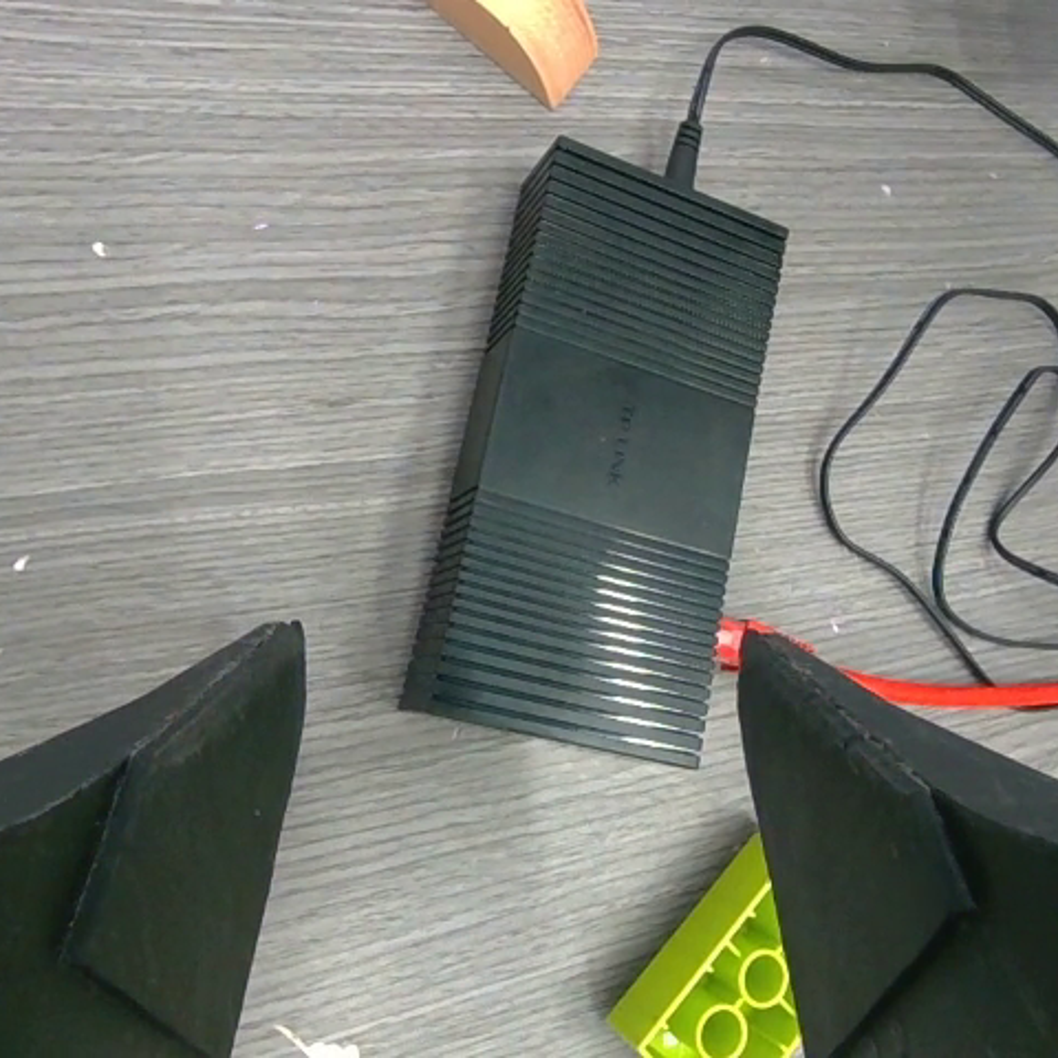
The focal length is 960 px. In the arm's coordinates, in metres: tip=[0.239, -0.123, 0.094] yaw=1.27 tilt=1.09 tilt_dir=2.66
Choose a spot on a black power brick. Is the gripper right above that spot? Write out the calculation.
Black power brick: at (596, 483)
Where the gripper would land: (433, 667)
Offset right in the image: about 0.035 m
Offset up in the image: about 0.041 m
Image right, in the arm's axes = (cos(yaw), sin(yaw)) = (cos(1.27), sin(1.27)) = (0.296, 0.955)
Image up, in the arm's axes = (-sin(yaw), cos(yaw)) = (-0.955, 0.296)
Move = offset right * image right + offset up * image up = 0.035 * (0.296, 0.955) + 0.041 * (-0.955, 0.296) = (-0.029, 0.046) m
New position = tip + move = (0.239, -0.123) + (-0.029, 0.046) = (0.210, -0.077) m
Length of the move = sqrt((-0.029)^2 + 0.046^2) = 0.054 m
Lined up (within 0.02 m)? 0.054 >= 0.02, so no
